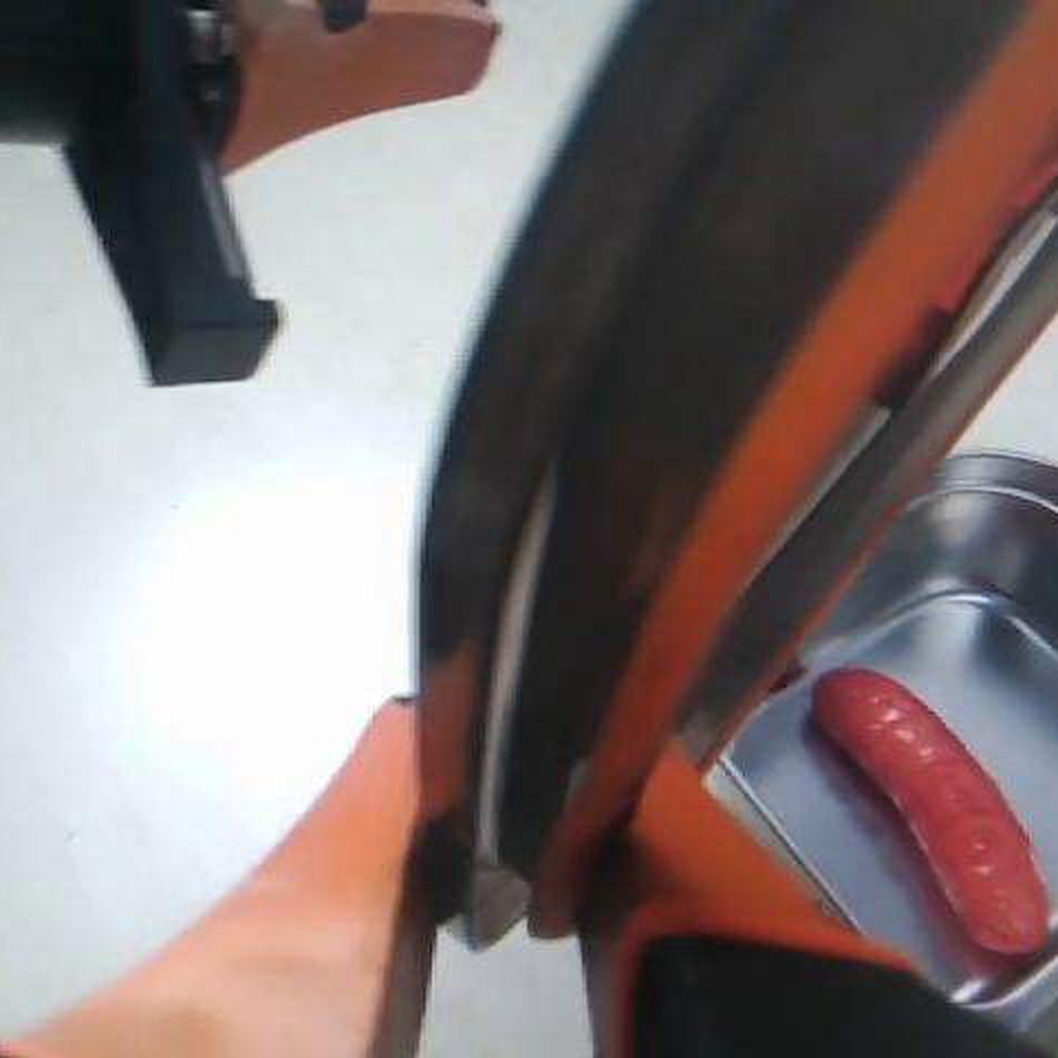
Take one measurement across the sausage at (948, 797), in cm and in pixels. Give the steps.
Real size ≈ 2.7 cm
Endpoints: (911, 825), (986, 771)
Apparent size = sqrt((986 - 911)^2 + (825 - 771)^2) = 92 px
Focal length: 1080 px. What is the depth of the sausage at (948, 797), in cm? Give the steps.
Distance = focal length * real size / apparent size = 1080 * 2.7 / 92 = 31.7 cm
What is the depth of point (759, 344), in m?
0.063
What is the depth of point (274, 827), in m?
0.365
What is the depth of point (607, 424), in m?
0.067
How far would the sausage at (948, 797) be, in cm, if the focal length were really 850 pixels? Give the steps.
Distance = focal length * real size / apparent size = 850 * 2.7 / 92 = 24.9 cm
